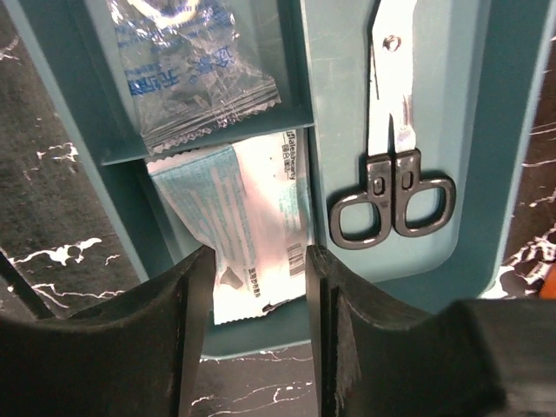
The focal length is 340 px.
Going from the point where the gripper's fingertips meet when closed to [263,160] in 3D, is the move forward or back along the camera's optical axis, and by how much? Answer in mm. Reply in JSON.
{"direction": "back", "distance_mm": 22}

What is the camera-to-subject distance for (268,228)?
0.15 m

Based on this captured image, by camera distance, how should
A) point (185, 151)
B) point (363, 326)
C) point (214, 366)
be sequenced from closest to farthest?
point (363, 326), point (185, 151), point (214, 366)

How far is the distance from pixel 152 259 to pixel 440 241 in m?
0.14

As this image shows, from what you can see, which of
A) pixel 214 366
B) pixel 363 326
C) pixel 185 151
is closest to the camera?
pixel 363 326

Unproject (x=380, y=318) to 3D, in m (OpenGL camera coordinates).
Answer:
(0.020, -0.021, -0.067)

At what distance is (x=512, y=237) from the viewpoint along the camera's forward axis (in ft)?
0.61

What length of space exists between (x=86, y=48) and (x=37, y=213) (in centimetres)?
7.7

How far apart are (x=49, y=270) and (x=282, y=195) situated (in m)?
0.12

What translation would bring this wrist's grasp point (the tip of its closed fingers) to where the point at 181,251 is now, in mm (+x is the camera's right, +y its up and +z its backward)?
(-39, -2, -15)

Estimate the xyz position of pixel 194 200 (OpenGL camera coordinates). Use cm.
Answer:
(-3.1, 0.4, -12.7)

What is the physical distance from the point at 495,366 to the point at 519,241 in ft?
0.63

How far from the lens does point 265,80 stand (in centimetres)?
11.8

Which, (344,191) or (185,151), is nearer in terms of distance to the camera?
(185,151)

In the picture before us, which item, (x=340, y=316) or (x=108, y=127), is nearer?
(x=340, y=316)

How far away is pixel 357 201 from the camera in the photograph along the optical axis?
0.510 feet

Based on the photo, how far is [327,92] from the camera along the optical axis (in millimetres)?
134

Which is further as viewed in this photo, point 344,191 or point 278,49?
point 344,191

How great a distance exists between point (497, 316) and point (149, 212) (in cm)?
13.8

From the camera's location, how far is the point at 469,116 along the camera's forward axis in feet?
0.48

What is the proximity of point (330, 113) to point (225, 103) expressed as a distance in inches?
1.76

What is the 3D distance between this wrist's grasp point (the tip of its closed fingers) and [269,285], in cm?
2.6

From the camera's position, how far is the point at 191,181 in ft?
0.40

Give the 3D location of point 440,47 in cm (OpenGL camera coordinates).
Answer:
(6.2, 6.3, -13.0)

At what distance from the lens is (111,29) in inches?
4.54

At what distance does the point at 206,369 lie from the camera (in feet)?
0.71

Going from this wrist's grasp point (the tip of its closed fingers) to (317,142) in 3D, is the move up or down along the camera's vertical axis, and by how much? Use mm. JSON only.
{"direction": "up", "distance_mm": 42}
